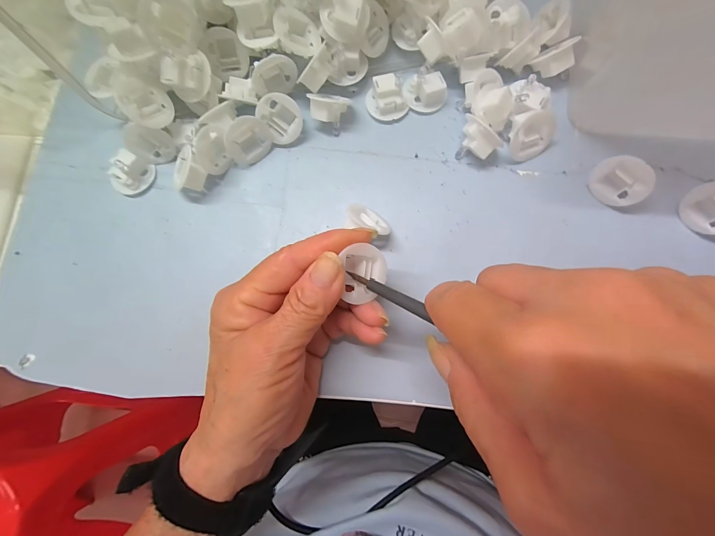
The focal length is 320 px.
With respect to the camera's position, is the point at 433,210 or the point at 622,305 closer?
the point at 622,305

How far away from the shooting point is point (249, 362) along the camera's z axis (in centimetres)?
14.7

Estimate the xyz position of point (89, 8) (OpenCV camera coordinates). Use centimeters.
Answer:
(-16.9, -16.4, 20.2)

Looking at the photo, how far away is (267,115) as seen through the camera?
0.228 metres

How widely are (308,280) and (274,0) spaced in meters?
0.205

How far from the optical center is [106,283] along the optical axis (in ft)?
0.888

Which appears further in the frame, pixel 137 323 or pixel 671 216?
pixel 137 323

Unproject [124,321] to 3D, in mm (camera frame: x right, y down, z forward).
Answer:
(-215, 50, 295)

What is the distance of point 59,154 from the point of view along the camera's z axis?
0.814 ft

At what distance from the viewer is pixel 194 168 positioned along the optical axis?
218mm

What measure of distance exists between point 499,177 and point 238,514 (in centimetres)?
25.9

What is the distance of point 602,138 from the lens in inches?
8.96

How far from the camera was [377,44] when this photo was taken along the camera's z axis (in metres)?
0.235

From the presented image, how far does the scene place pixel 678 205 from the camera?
0.207 metres

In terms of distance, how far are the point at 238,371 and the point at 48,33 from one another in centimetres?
39.8

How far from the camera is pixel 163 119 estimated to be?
8.55 inches

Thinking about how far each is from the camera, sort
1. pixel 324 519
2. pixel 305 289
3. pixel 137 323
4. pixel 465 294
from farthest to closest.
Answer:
1. pixel 137 323
2. pixel 324 519
3. pixel 305 289
4. pixel 465 294

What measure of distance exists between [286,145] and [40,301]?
0.214 metres

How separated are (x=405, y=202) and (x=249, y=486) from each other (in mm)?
196

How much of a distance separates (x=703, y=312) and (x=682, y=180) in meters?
0.203

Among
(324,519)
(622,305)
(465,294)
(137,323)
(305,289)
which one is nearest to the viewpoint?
(622,305)

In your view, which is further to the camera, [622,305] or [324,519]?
[324,519]

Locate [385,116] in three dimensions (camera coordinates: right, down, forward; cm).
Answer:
(2.1, -11.2, 23.7)
